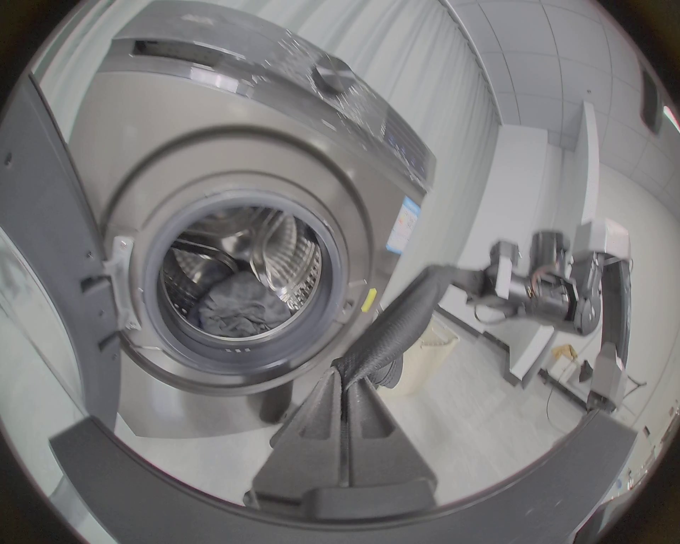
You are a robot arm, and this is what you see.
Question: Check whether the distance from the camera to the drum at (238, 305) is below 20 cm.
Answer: no

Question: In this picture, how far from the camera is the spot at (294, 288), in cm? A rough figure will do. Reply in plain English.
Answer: In camera coordinates, the spot at (294, 288) has a depth of 65 cm.

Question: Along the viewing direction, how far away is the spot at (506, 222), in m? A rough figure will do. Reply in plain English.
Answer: Measured from the camera, the spot at (506, 222) is 1.71 m away.

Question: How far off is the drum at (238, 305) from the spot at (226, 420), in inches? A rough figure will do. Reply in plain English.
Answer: Measured in 3D, the distance from the spot at (226, 420) to the drum at (238, 305) is 12 in.

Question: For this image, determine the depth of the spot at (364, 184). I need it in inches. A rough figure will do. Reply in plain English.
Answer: The estimated depth of the spot at (364, 184) from the camera is 11 in.

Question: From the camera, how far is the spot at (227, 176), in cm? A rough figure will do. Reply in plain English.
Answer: The estimated depth of the spot at (227, 176) from the camera is 18 cm.

